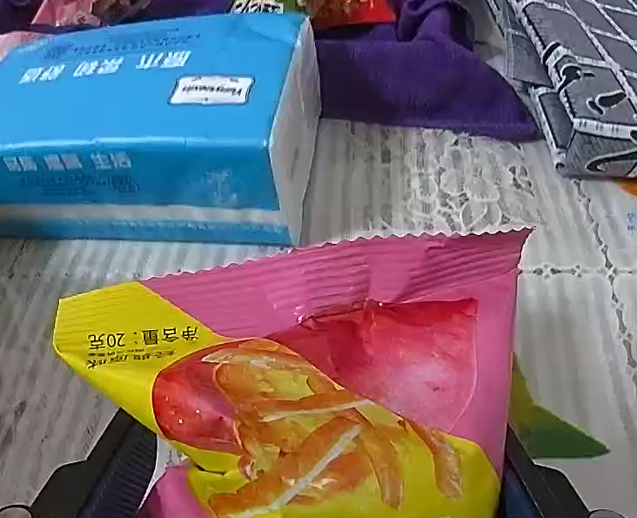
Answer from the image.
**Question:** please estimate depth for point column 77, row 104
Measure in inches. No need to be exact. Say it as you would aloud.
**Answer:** seven inches

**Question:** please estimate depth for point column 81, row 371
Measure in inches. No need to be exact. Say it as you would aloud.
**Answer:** four inches

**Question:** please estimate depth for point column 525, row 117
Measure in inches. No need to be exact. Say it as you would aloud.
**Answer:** nine inches

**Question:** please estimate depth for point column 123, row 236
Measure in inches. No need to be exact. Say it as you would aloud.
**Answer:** eight inches

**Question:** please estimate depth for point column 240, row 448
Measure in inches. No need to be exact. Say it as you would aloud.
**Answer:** three inches

